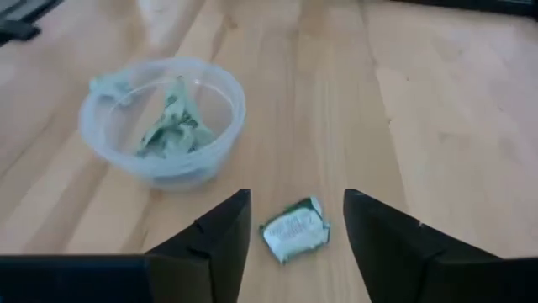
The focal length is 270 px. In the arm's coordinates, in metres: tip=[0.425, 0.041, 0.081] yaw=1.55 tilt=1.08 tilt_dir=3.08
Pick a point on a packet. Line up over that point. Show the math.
Packet: at (293, 230)
Where the gripper would land: (278, 269)
Gap right in the picture: about 0.010 m
Gap up in the picture: about 0.024 m
Picture right, in the arm's axes = (cos(yaw), sin(yaw)) = (cos(1.55), sin(1.55)) = (0.021, 1.000)
Picture up, in the arm's axes = (-sin(yaw), cos(yaw)) = (-1.000, 0.021)
Move = gap right * picture right + gap up * picture up = 0.010 * (0.021, 1.000) + 0.024 * (-1.000, 0.021) = (-0.024, 0.011) m
Goal = tip + move = (0.425, 0.041) + (-0.024, 0.011) = (0.401, 0.052) m
Length of the move = sqrt((-0.024)^2 + 0.011^2) = 0.026 m
Lined up to begin with (within 0.02 m)? 0.026 >= 0.02, so no
